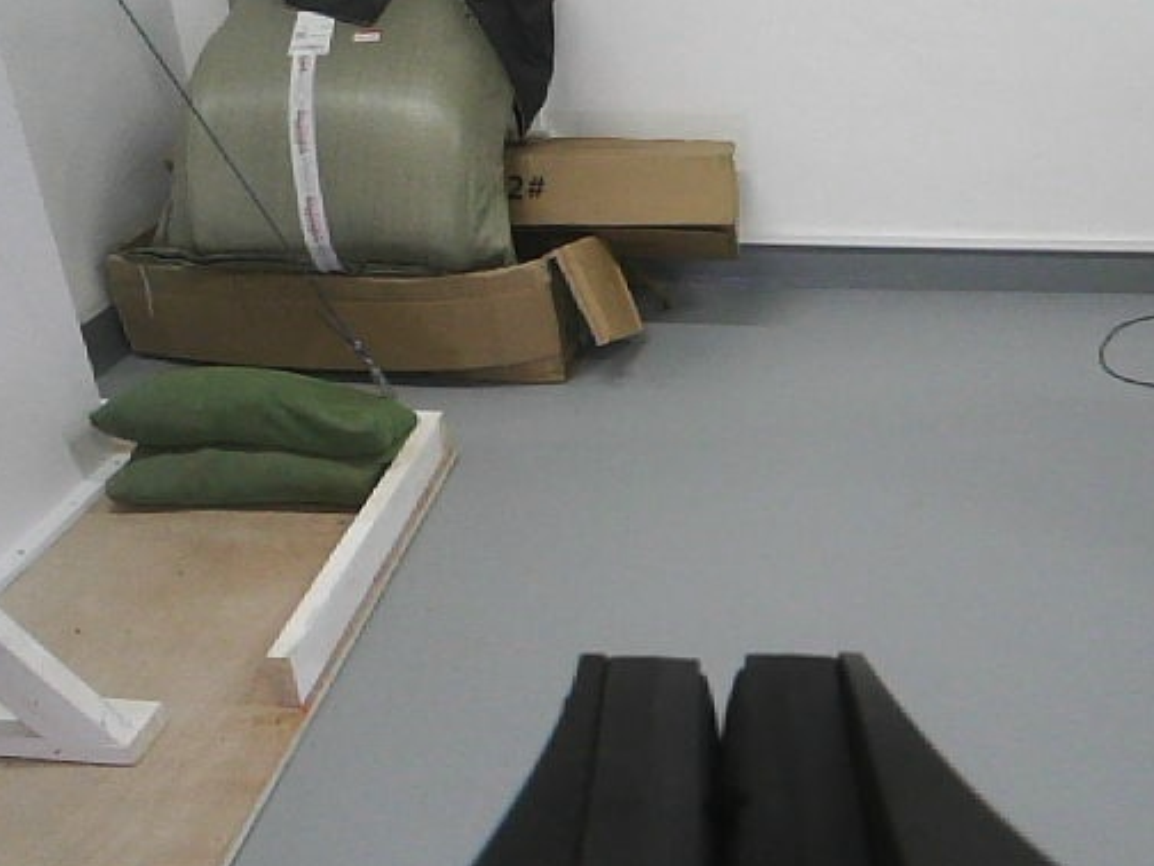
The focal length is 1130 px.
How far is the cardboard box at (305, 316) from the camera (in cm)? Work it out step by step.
Real size ≈ 101.3 cm
Endpoints: (123, 321), (636, 308)
Size in pixels = √((636 − 123)² + (321 − 308)²) = 513 px
Distance = focal length × real size ÷ size in pixels = 1130 × 101.3 ÷ 513 = 223.1 cm
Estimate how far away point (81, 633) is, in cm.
155.1
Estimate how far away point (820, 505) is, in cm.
187.1
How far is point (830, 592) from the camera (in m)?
1.663
